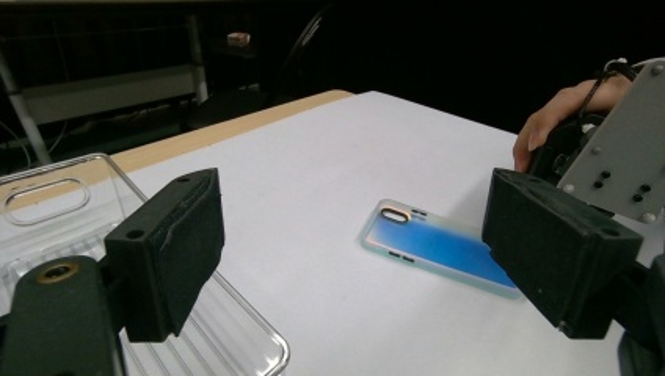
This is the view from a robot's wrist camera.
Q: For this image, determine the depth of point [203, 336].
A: Roughly 23.4cm from the viewpoint.
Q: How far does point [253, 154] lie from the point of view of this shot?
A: 45.9cm, roughly.
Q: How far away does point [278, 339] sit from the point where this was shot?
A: Its depth is about 16.3cm.
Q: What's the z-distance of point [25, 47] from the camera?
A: Point [25, 47] sits about 148.5cm away.
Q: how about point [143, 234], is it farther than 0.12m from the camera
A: No.
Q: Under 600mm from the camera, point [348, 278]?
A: Yes.
